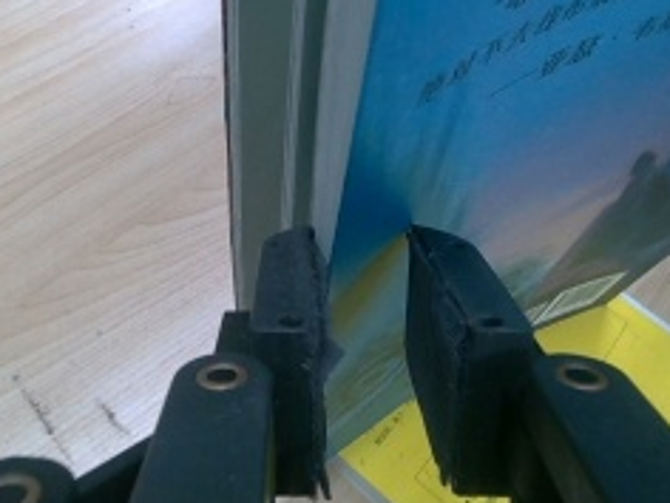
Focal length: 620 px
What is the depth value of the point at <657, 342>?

0.284 m

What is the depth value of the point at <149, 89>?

0.323 m

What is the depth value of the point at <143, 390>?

0.248 m

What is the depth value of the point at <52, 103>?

0.308 m

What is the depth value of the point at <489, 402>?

0.074 m

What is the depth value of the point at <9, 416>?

0.234 m

